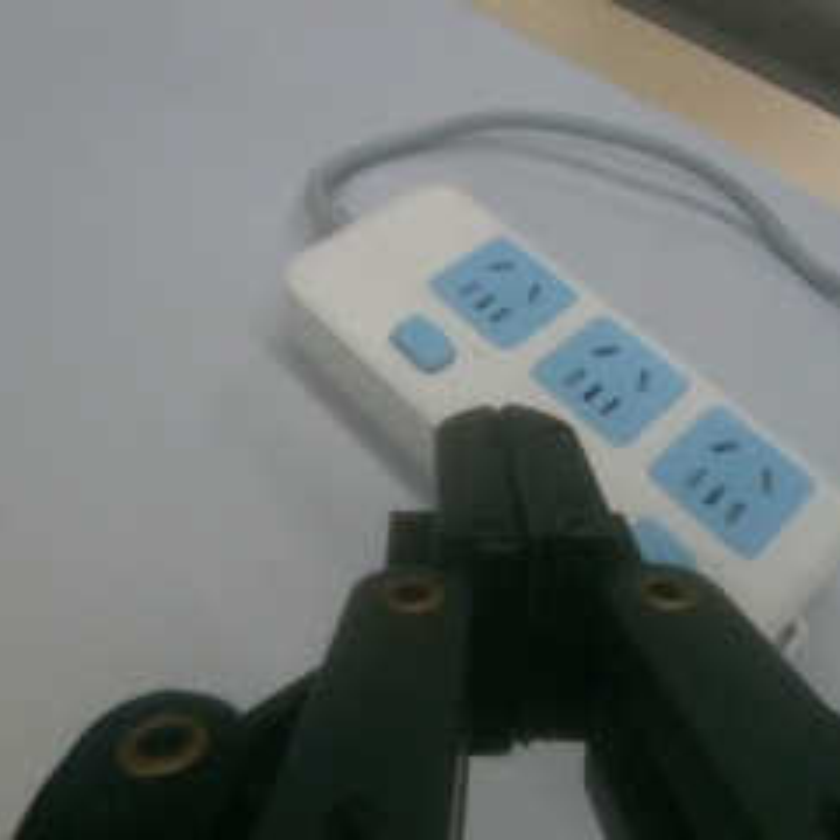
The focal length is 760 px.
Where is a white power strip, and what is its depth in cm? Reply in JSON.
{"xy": [442, 323], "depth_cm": 21.8}
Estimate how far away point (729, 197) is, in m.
0.294
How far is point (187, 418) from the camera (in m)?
0.227
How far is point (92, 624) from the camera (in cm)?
19.2
